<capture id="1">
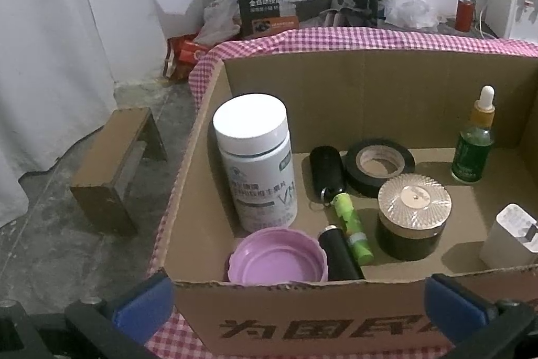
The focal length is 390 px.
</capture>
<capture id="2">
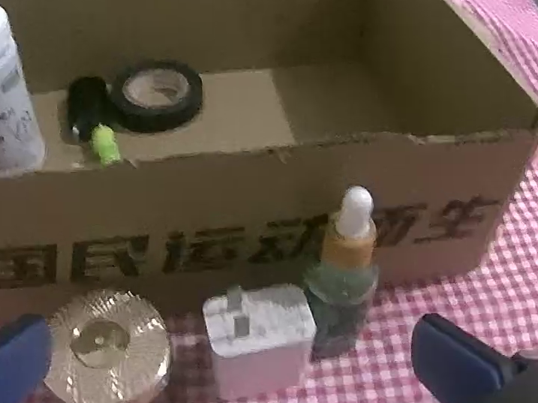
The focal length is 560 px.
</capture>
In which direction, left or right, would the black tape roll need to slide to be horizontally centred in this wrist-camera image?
right
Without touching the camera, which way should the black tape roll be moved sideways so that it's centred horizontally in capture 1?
left
